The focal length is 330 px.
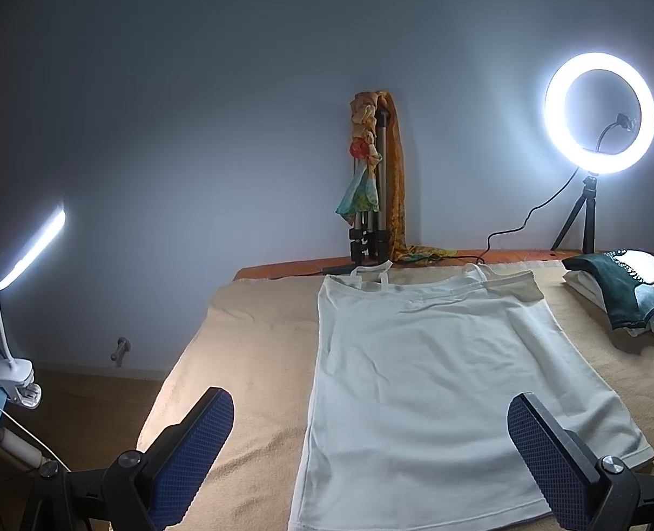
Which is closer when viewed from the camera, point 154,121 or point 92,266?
point 154,121

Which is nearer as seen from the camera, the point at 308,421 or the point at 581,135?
the point at 308,421

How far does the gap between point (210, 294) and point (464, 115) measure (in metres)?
0.663

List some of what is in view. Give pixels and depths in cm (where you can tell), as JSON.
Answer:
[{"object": "clip lamp", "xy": [23, 265]}, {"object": "tan blanket", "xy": [255, 352], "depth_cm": 42.4}]

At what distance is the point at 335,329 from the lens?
438 millimetres

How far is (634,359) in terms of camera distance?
0.959 ft

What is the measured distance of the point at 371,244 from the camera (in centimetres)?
62.6

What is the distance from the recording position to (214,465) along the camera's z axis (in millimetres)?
264

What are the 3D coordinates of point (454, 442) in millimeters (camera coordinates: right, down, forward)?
(115, 163, 259)

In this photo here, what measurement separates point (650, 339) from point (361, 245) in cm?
53.9

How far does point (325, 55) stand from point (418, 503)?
2.172ft

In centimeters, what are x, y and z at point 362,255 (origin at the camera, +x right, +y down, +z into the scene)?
(6.6, -1.9, 62.6)

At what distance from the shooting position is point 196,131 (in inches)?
23.41

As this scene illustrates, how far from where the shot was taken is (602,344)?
335 mm

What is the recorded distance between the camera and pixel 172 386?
1.208ft

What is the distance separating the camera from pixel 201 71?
54.5cm

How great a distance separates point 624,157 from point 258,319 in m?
0.760
